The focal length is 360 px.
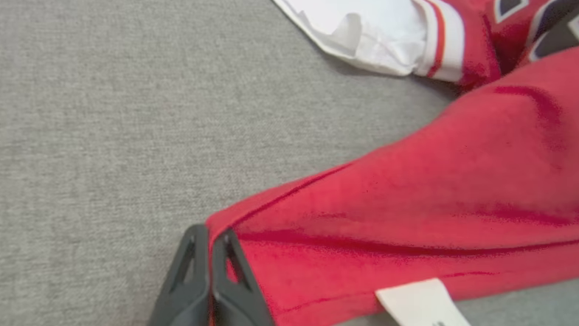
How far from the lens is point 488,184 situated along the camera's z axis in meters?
0.152

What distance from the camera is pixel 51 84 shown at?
0.127 m

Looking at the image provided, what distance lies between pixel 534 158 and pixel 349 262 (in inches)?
3.30

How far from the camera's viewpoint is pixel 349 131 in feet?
0.560

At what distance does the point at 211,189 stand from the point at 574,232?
0.160 metres

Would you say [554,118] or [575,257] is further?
[575,257]

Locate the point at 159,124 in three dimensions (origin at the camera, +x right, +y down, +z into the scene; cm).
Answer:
(-4.9, -1.5, 13.5)

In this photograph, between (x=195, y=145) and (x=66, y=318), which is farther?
(x=195, y=145)

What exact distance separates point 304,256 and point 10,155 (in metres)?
0.105

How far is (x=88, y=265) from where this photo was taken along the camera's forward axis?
9.6cm

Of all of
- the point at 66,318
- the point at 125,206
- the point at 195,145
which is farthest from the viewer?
the point at 195,145

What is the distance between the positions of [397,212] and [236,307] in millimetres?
85

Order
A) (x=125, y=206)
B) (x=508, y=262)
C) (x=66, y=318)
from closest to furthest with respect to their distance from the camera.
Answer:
(x=66, y=318) < (x=125, y=206) < (x=508, y=262)

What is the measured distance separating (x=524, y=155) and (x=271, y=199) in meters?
0.101

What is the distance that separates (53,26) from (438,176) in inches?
6.56

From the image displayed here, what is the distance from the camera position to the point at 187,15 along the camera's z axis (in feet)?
0.591

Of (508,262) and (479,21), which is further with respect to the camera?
(479,21)

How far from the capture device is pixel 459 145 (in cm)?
14.4

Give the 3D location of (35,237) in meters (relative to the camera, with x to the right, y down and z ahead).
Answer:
(-0.076, 0.022, 0.094)

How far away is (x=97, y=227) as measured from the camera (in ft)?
0.340

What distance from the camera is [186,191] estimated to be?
123 mm

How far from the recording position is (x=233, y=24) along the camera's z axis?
188mm

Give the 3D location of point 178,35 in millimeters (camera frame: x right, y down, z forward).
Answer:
(-51, -59, 168)
